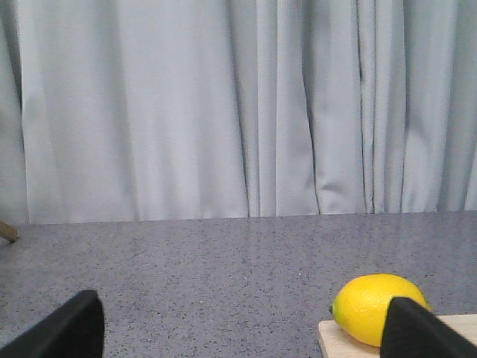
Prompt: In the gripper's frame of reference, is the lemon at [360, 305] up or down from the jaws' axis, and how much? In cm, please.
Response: down: 15.9 cm

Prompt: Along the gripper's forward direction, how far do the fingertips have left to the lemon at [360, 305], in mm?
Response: 243 mm

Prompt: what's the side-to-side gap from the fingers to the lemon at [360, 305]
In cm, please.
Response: right: 10.7 cm

